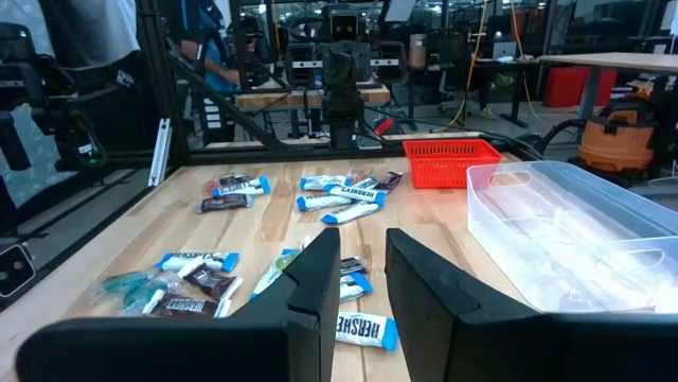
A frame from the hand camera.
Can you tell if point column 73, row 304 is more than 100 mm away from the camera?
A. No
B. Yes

B. Yes

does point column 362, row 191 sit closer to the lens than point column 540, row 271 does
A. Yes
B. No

B. No

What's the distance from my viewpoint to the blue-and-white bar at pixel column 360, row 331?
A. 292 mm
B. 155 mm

A. 292 mm

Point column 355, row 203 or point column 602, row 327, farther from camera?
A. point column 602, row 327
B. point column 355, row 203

B. point column 355, row 203

